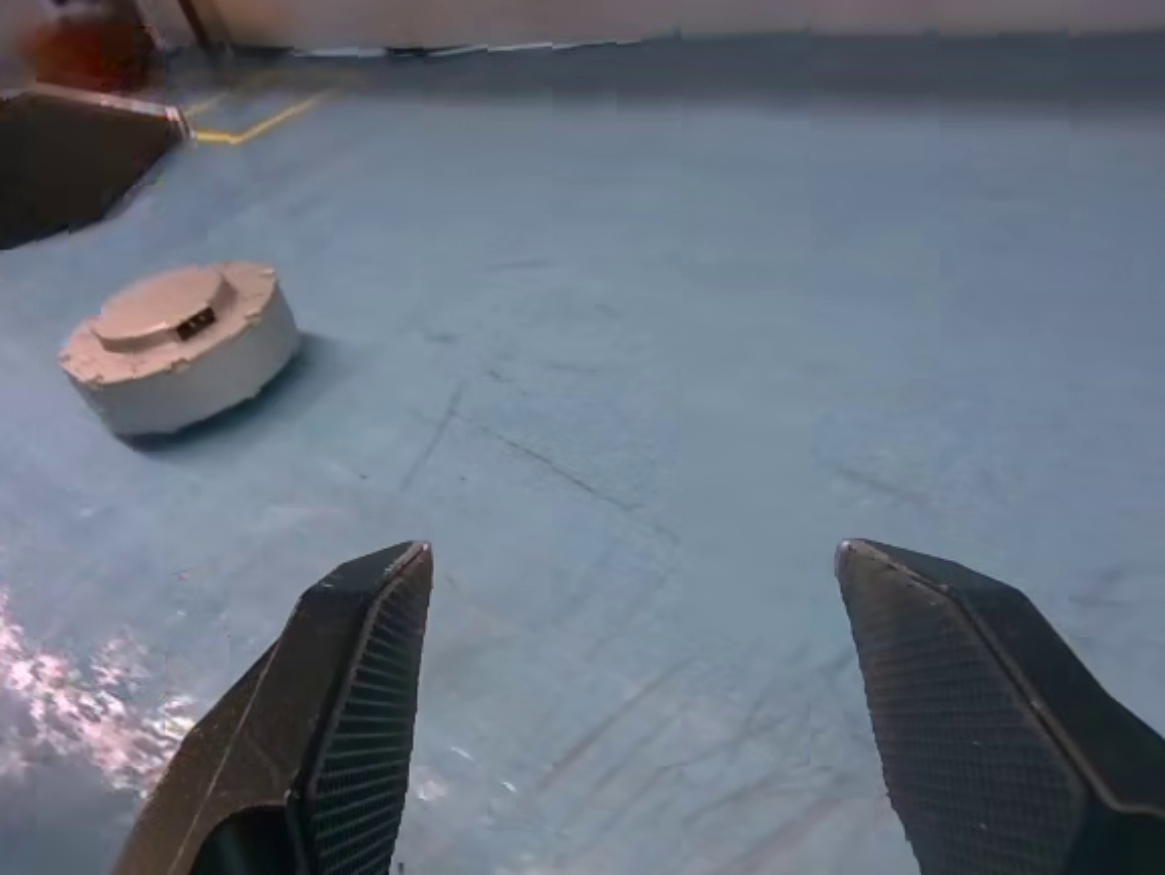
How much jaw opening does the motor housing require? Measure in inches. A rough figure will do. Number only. 3
